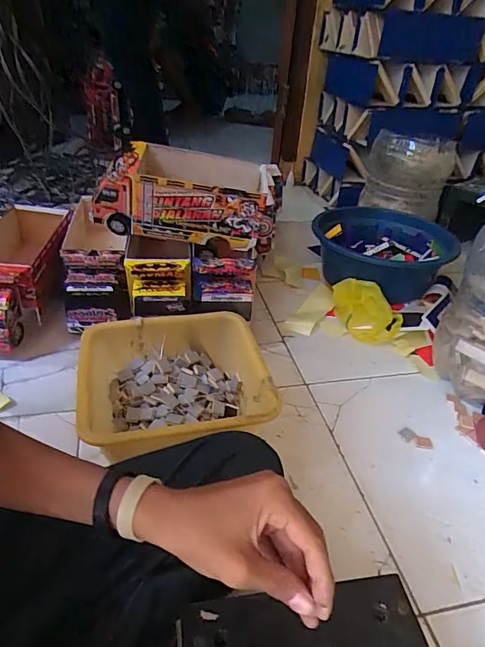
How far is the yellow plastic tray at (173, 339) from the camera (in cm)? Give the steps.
Edge pixels: (75, 391), (277, 391)
Physical size ≈ 31.7 cm
Size in the image = 277 − 75 = 202 px
Focal length ≈ 450 px
Distance = focal length × physical size / size in the image = 450 × 31.7 / 202 = 70.6 cm
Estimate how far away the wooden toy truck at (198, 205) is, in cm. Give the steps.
Edge pixels: (98, 183), (276, 213)
Physical size ≈ 36.5 cm
Size in the image = √((276 − 98)² + (213 − 183)²) = 181 px
Distance = focal length × physical size / size in the image = 450 × 36.5 / 181 = 90.7 cm
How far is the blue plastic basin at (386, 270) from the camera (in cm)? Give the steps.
Edge pixels: (314, 217), (454, 260)
Physical size ≈ 38.4 cm
Size in the image = √((454 − 314)² + (260 − 217)²) = 146 px
Distance = focal length × physical size / size in the image = 450 × 38.4 / 146 = 118.4 cm
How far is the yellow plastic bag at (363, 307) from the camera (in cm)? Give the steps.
Edge pixels: (341, 281), (388, 341)
Physical size ≈ 16.6 cm
Size in the image = √((388 − 341)² + (341 − 281)²) = 76 px
Distance = focal length × physical size / size in the image = 450 × 16.6 / 76 = 98.3 cm
